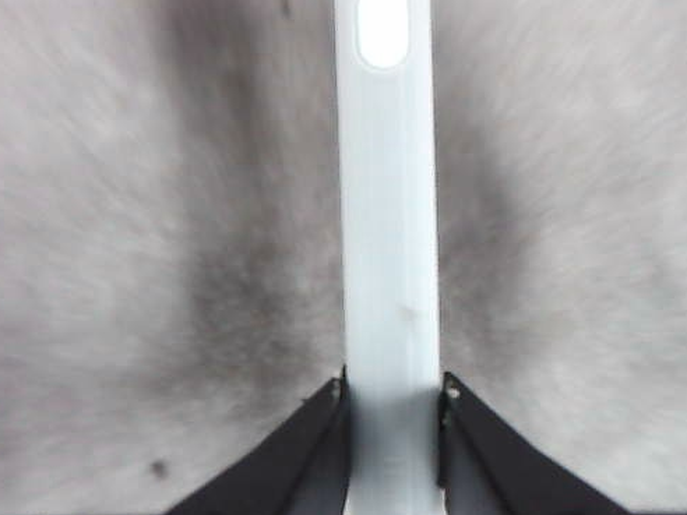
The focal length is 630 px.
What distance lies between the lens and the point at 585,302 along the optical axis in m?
0.164

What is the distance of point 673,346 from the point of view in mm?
163

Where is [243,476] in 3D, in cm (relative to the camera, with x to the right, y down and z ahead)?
(-1.4, 3.1, 9.0)

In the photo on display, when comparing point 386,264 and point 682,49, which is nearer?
point 386,264

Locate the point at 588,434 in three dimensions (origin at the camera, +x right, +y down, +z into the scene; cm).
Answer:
(6.4, 4.6, 16.1)

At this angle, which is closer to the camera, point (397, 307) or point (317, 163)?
point (397, 307)

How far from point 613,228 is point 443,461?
86 millimetres

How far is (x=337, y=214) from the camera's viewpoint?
0.166 metres

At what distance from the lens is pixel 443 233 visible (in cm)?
16.6

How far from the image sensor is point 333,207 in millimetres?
167

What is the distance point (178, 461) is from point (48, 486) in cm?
3.1

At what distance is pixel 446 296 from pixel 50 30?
12.3cm

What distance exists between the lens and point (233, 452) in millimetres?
161

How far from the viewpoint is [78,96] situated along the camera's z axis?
0.170m

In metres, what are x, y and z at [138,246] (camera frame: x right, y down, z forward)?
(-0.052, -0.003, 0.166)

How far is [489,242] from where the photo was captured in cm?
16.5

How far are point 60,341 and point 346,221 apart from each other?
0.089 m

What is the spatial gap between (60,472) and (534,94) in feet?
0.508

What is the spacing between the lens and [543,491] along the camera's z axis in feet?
0.268

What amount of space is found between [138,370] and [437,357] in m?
0.083
